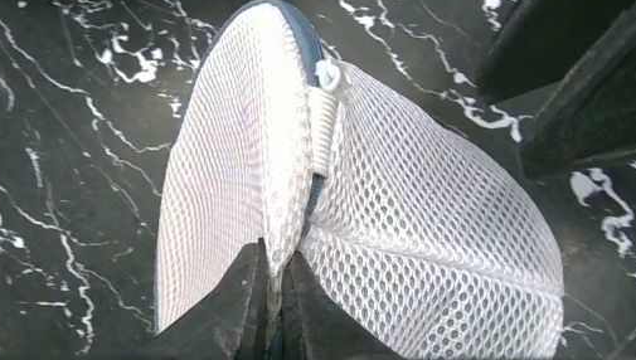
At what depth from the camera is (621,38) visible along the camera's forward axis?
0.133 metres

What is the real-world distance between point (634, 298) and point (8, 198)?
380 mm

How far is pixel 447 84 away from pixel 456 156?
0.147 meters

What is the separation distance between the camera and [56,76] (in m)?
0.346

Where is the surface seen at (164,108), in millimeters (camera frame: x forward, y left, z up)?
(342, 98, 45)

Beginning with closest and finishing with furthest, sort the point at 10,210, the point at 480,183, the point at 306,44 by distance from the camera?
the point at 306,44 → the point at 480,183 → the point at 10,210

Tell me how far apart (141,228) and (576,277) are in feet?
0.846

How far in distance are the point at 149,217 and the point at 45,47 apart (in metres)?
0.137

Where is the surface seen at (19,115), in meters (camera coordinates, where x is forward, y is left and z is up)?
(0.341, 0.194, 0.042)

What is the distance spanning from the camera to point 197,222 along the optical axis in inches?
7.91

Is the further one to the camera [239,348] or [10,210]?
[10,210]

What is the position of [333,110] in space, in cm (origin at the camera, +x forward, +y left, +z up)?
(15.2, -0.4, 1.9)

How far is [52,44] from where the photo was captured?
0.350 m

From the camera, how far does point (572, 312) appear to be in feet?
1.042

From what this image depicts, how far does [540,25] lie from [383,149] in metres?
0.067

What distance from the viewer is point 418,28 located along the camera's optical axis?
0.352m

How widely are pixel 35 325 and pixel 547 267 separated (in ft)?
0.926

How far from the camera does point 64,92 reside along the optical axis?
1.128 ft

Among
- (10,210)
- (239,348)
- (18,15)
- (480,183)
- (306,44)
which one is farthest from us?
(18,15)

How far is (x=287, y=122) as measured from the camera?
0.145 m

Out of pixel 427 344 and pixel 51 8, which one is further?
pixel 51 8

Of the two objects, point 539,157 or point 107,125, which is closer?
point 539,157

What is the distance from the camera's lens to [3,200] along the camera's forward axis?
12.97 inches
